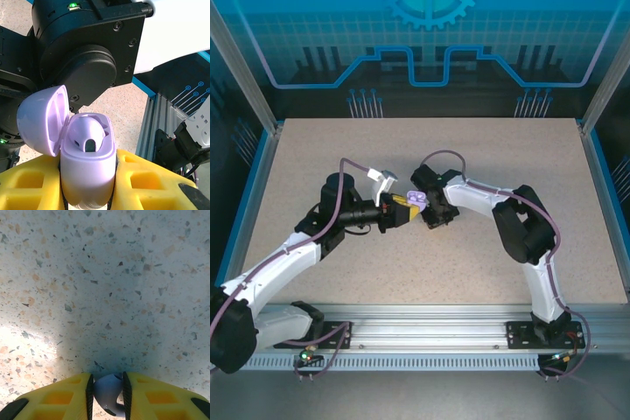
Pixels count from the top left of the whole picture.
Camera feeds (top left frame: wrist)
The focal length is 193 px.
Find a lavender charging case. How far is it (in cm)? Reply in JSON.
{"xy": [88, 158], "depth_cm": 6.1}
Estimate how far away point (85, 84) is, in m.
0.118
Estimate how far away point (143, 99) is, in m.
0.659
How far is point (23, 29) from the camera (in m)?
0.565
